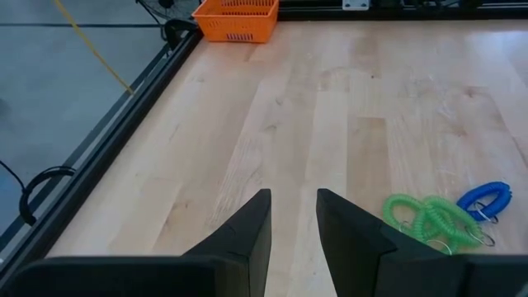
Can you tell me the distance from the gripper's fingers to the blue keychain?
27.4 centimetres.
